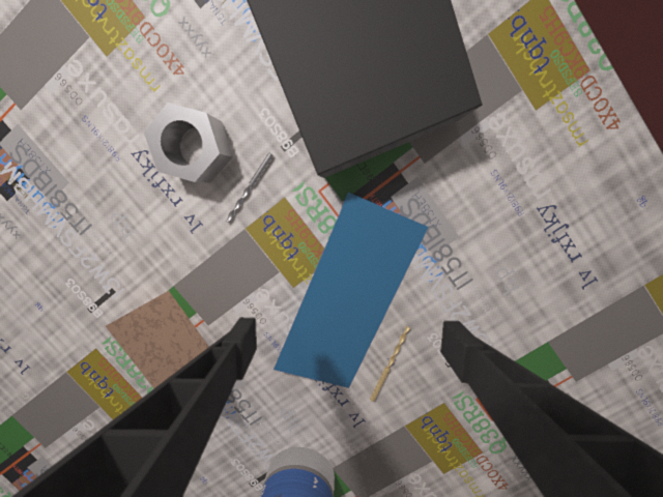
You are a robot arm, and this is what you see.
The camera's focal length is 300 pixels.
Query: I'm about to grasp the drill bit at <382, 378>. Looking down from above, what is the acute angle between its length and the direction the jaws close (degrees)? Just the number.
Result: 69
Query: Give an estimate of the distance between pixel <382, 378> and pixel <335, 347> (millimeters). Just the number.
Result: 41
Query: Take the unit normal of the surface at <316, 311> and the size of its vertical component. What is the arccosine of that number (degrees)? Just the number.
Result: 13
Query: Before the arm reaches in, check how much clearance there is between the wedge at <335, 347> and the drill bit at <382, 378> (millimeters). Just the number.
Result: 15
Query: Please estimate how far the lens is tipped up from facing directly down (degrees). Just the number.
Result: 12
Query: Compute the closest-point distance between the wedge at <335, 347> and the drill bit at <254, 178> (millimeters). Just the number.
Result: 51
